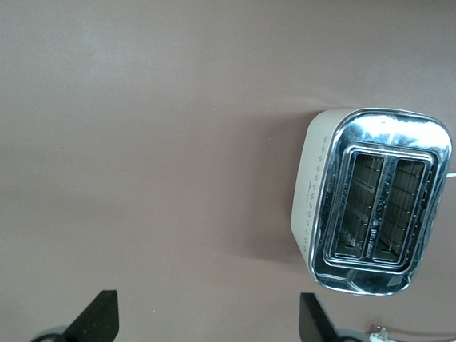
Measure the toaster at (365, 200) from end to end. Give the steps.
Actual size ≈ 24.8 cm
Endpoints: (347, 291), (385, 109)
Size in the image = √((385 - 347)² + (291 - 109)²) = 186 px
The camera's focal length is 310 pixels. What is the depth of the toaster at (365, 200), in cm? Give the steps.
Distance = focal length × actual size / size in the image = 310 × 24.8 / 186 = 41.3 cm
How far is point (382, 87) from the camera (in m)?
0.536
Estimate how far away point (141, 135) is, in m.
0.565
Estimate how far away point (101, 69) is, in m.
0.540
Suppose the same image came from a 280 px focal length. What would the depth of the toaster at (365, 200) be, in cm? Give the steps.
Distance = focal length × actual size / size in the image = 280 × 24.8 / 186 = 37.3 cm
